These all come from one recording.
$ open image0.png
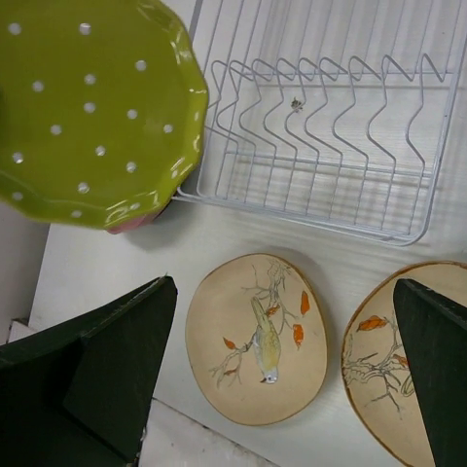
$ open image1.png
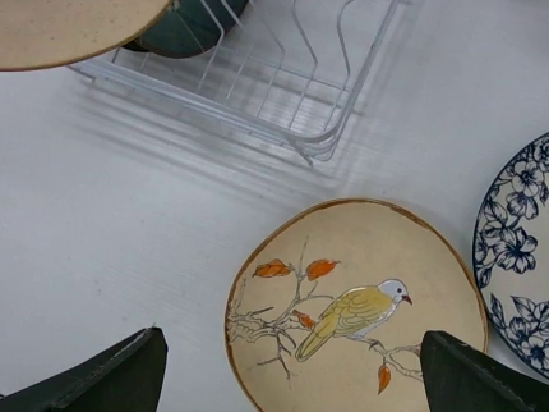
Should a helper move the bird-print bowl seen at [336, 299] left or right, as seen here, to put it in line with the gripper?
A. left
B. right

A. left

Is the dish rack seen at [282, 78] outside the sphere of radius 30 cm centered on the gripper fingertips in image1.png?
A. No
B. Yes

B. Yes

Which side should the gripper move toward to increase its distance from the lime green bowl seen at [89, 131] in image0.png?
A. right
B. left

A. right

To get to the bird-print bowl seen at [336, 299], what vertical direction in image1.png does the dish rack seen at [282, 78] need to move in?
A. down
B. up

A. down

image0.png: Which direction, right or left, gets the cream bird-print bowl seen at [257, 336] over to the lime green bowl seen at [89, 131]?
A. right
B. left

B. left

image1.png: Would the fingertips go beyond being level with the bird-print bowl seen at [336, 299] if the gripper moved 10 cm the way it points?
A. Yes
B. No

B. No

